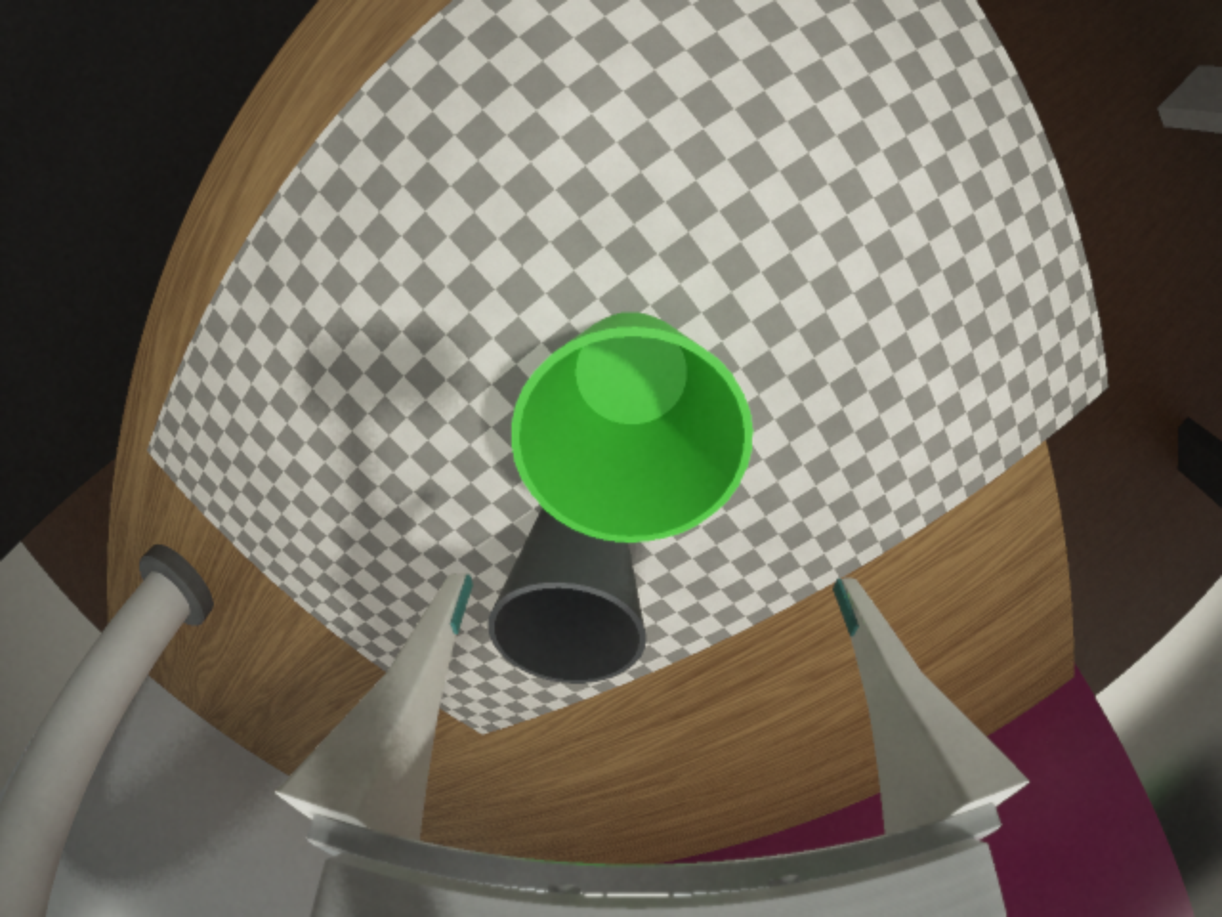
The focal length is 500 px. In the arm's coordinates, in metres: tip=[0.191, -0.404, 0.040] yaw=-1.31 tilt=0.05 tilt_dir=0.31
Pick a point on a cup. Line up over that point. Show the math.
Cup: at (632, 430)
Spot straight below the gripper: (644, 394)
Gap right in the image ~ -0.006 m
Gap up in the image ~ -0.017 m
Image right, in the arm's axes = (cos(yaw), sin(yaw)) = (cos(-1.31), sin(-1.31)) = (0.258, -0.966)
Image up, in the arm's axes = (-sin(yaw), cos(yaw)) = (0.966, 0.258)
Move = gap right * image right + gap up * image up = -0.006 * (0.258, -0.966) + (-0.017) * (0.966, 0.258) = (-0.018, 0.001) m
Goal = tip + move = (0.191, -0.404) + (-0.018, 0.001) = (0.173, -0.403) m
Distance to move = sqrt((-0.018)**2 + 0.001**2) = 0.018 m
Lined up already (within 0.02 m)? 0.018 < 0.02, so yes
